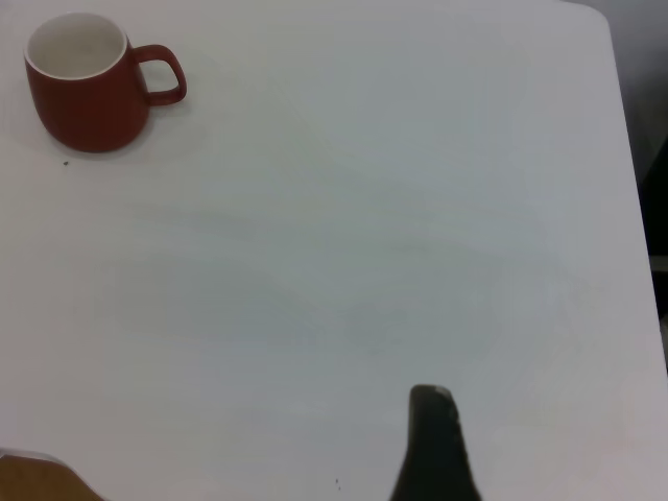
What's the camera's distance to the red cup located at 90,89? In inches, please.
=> around 19.7 inches
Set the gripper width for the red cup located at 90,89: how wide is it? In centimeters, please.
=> around 10.2 centimeters
